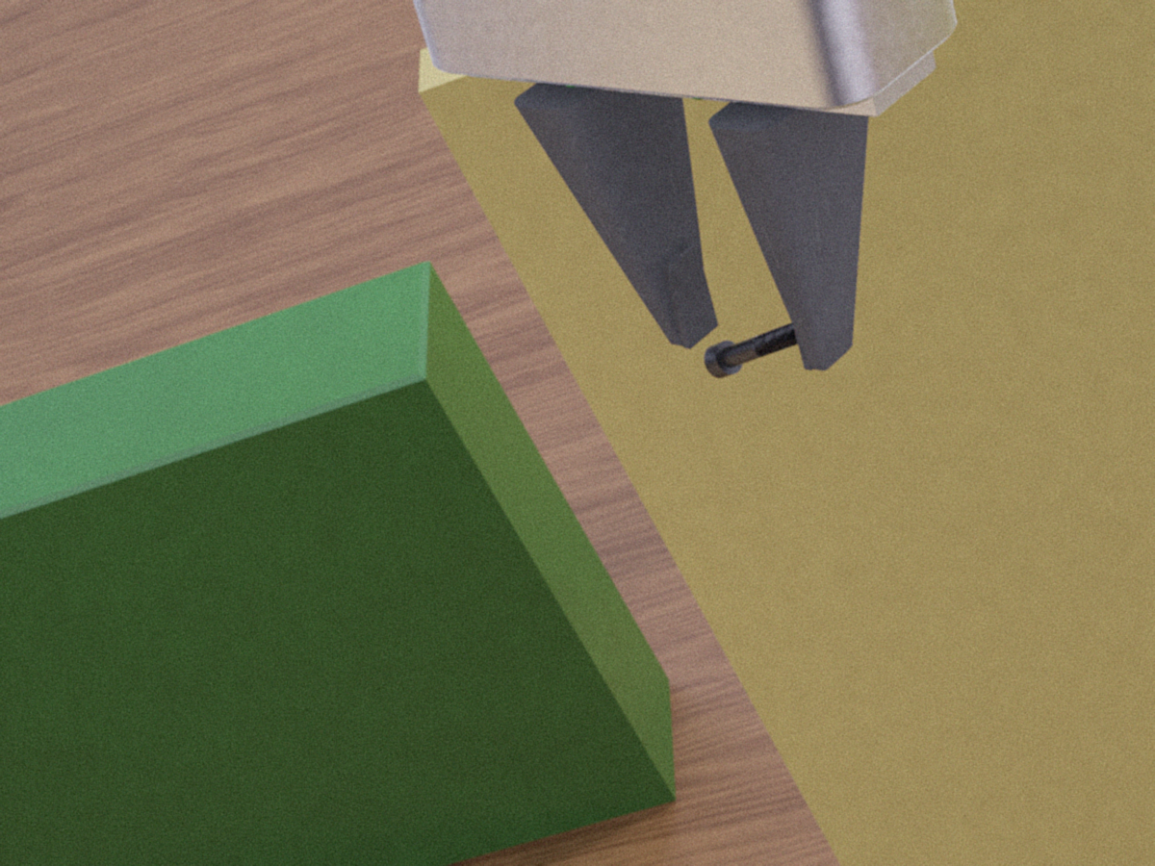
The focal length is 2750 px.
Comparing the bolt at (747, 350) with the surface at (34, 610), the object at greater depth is the surface at (34, 610).
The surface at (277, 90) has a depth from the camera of 3.18 m.
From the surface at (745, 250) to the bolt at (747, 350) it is 0.17 m.
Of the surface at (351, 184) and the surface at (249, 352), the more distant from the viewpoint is the surface at (351, 184).
